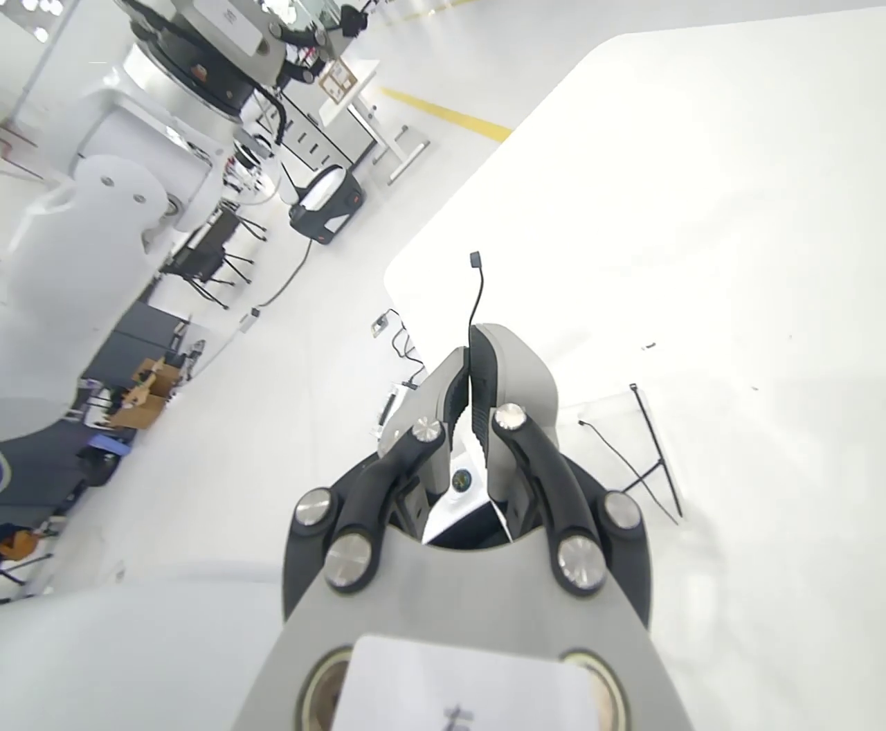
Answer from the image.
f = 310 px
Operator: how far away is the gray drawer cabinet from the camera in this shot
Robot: about 3079 mm
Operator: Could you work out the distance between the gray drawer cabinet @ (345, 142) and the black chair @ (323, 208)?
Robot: about 1008 mm
